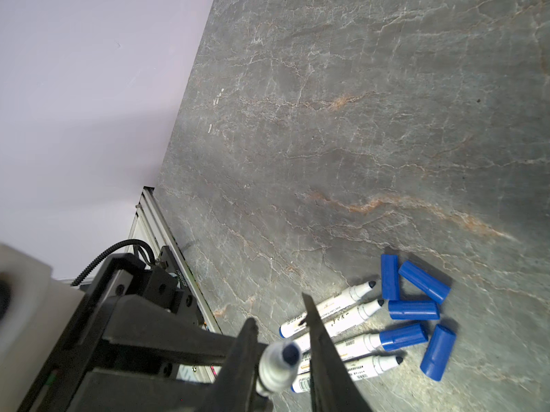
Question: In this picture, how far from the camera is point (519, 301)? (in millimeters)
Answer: 146 millimeters

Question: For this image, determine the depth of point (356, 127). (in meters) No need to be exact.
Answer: 0.23 meters

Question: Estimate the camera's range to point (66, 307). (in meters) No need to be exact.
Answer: 0.12 meters

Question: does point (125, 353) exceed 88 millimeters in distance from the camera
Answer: Yes

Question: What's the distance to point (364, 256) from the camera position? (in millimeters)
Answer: 218 millimeters

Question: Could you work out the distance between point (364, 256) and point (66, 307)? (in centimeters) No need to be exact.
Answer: 21 centimeters

